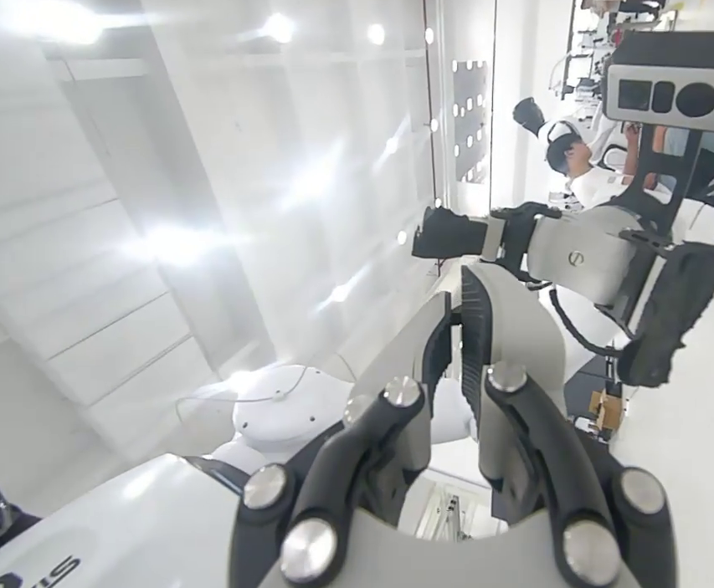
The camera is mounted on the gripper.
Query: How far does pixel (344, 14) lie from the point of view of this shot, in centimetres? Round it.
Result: About 550 centimetres.
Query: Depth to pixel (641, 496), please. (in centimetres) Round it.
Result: I'd estimate 6 centimetres.
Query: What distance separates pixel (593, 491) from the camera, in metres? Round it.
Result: Depth: 0.06 metres.
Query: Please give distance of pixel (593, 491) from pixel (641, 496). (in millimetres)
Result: The distance is about 10 millimetres.
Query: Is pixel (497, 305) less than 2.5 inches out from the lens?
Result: No.
